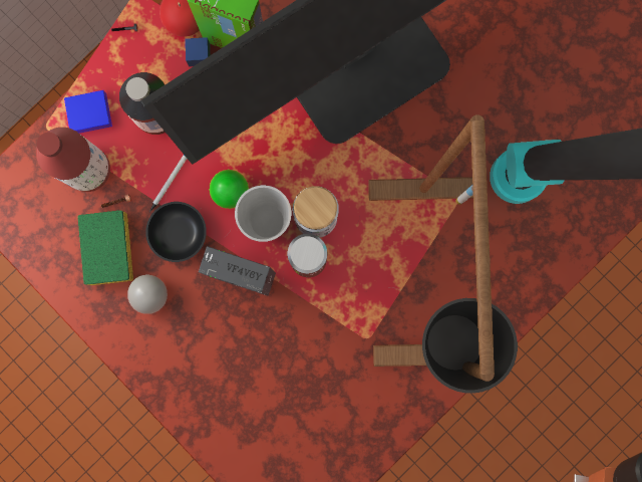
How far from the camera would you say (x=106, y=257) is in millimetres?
1340

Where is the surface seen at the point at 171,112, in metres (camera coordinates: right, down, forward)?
(-0.165, -0.141, 1.025)

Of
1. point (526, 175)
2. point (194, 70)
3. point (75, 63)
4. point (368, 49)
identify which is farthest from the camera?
point (75, 63)

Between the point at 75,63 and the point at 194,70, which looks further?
the point at 75,63

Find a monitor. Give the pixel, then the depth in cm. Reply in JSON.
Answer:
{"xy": [302, 63], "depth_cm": 117.1}

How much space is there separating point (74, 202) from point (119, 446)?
0.83 meters

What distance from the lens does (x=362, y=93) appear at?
1.38 meters

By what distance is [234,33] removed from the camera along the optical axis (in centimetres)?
128.8

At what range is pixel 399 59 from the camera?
4.553 feet

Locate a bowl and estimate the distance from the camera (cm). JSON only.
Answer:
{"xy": [176, 231], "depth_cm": 137.2}

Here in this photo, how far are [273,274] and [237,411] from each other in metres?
0.21

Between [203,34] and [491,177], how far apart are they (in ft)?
1.54

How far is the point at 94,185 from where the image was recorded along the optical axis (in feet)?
4.43

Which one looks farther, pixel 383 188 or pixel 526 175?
pixel 383 188

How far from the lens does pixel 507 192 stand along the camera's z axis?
53.09 inches

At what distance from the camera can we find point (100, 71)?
1396 mm

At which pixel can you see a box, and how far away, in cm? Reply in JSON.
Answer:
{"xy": [225, 18], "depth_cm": 123.2}

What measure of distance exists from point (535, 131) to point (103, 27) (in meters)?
1.09

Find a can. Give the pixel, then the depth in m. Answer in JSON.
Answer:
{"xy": [307, 255], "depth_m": 1.239}

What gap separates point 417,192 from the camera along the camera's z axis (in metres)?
1.37

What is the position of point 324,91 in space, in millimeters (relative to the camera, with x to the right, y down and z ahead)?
(5, -220, 1384)
